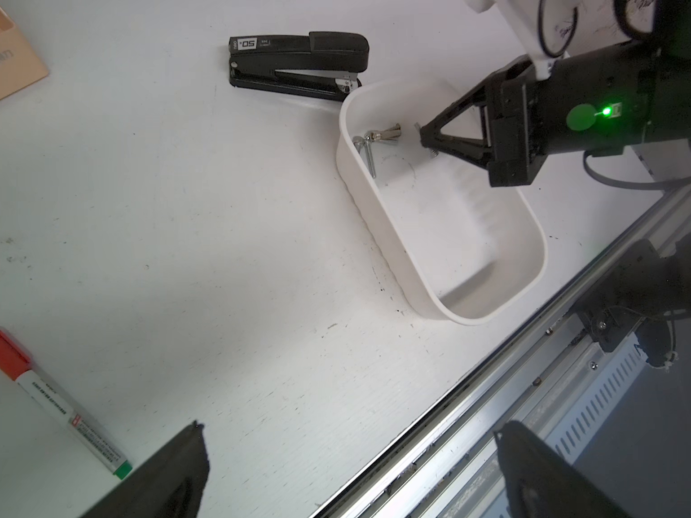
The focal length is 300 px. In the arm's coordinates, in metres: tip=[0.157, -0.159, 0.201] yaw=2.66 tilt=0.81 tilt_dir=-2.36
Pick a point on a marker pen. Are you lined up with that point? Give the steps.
Marker pen: at (6, 356)
Where the gripper would land, going straight down: (291, 389)
Offset right in the picture ≈ -0.204 m
Offset up in the picture ≈ 0.026 m
Picture right, in the arm's axes = (cos(yaw), sin(yaw)) = (cos(2.66), sin(2.66)) = (-0.886, 0.463)
Picture up, in the arm's axes = (-sin(yaw), cos(yaw)) = (-0.463, -0.886)
Move = offset right * picture right + offset up * picture up = -0.204 * (-0.886, 0.463) + 0.026 * (-0.463, -0.886) = (0.169, -0.117) m
Goal = tip + move = (0.157, -0.159) + (0.169, -0.117) = (0.326, -0.276) m
Length of the move = sqrt(0.169^2 + (-0.117)^2) = 0.206 m
Lined up (within 0.02 m)? 0.206 >= 0.02, so no
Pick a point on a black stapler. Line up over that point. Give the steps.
Black stapler: at (272, 62)
Where the gripper would land, going straight down: (291, 389)
Offset right in the picture ≈ -0.040 m
Offset up in the picture ≈ 0.307 m
Picture right, in the arm's axes = (cos(yaw), sin(yaw)) = (cos(2.66), sin(2.66)) = (-0.886, 0.463)
Picture up, in the arm's axes = (-sin(yaw), cos(yaw)) = (-0.463, -0.886)
Move = offset right * picture right + offset up * picture up = -0.040 * (-0.886, 0.463) + 0.307 * (-0.463, -0.886) = (-0.107, -0.291) m
Goal = tip + move = (0.157, -0.159) + (-0.107, -0.291) = (0.050, -0.450) m
Length of the move = sqrt((-0.107)^2 + (-0.291)^2) = 0.310 m
Lined up before the move (within 0.02 m)? 0.310 >= 0.02, so no
